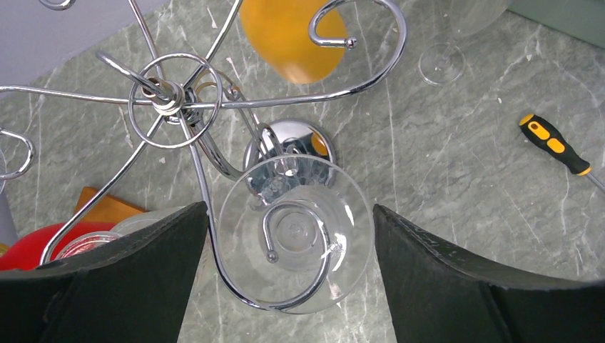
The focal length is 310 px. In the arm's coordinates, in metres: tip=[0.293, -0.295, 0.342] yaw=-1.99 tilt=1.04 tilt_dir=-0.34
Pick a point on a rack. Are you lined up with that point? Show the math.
Rack: pixel (169, 96)
Where the gripper would land if it went straight down: (289, 209)
Offset right in the picture: about -0.064 m
Offset up in the picture: about 0.059 m
Picture right, in the arm's axes = (cos(yaw), sin(yaw)) = (cos(-1.99), sin(-1.99)) = (-0.407, -0.913)
Picture up, in the arm's axes = (-sin(yaw), cos(yaw)) = (0.913, -0.407)
Move = offset right * picture right + offset up * picture up = -0.064 * (-0.407, -0.913) + 0.059 * (0.913, -0.407) = (0.080, 0.034) m
Target = tip + move = (0.293, -0.295) + (0.080, 0.034) = (0.373, -0.261) m
Length of the move = sqrt(0.080^2 + 0.034^2) = 0.087 m
Lined up (within 0.02 m)? 0.087 >= 0.02, so no
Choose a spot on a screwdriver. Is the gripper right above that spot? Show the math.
Screwdriver: pixel (543, 133)
Where the gripper would land if it went straight down: (289, 209)
Offset right in the picture: about 0.289 m
Offset up in the picture: about 0.109 m
Picture right, in the arm's axes = (cos(yaw), sin(yaw)) = (cos(-1.99), sin(-1.99)) = (-0.407, -0.913)
Picture up, in the arm's axes = (-sin(yaw), cos(yaw)) = (0.913, -0.407)
Move = offset right * picture right + offset up * picture up = 0.289 * (-0.407, -0.913) + 0.109 * (0.913, -0.407) = (-0.018, -0.308) m
Target = tip + move = (0.293, -0.295) + (-0.018, -0.308) = (0.275, -0.603) m
Length of the move = sqrt((-0.018)^2 + (-0.308)^2) = 0.309 m
Lined up (within 0.02 m)? 0.309 >= 0.02, so no
